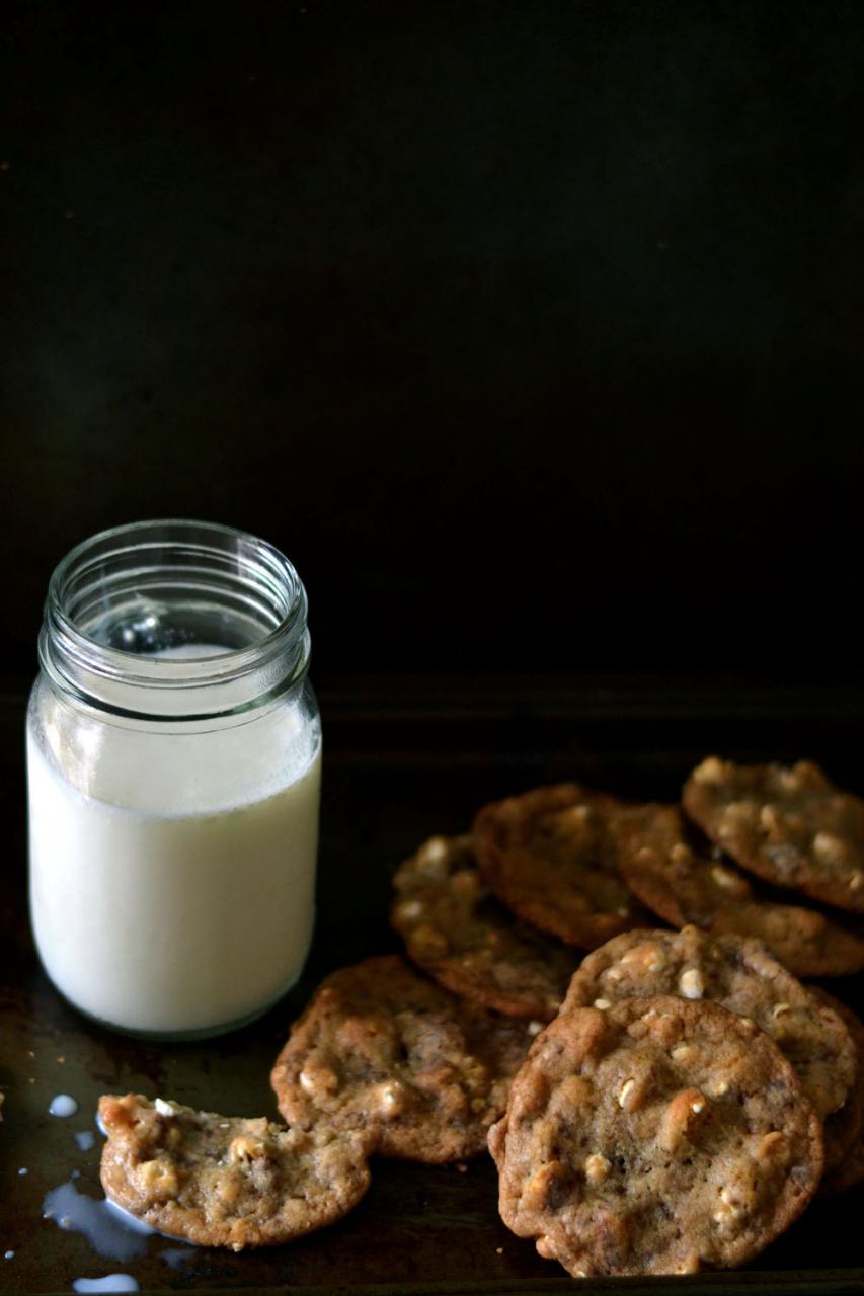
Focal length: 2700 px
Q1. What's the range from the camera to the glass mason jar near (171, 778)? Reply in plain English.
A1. Around 26.7 inches.

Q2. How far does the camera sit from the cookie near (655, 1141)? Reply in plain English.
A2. 25.8 inches, roughly.

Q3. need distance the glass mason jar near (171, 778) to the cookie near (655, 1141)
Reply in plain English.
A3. Around 5.9 inches, point to point.

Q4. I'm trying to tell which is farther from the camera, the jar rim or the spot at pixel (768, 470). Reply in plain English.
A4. The spot at pixel (768, 470).

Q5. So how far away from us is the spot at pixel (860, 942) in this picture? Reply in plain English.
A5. It's about 28.8 inches away.

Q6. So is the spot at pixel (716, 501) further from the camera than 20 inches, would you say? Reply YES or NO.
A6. YES

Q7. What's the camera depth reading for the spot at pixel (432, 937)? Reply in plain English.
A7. Maybe 28.8 inches.

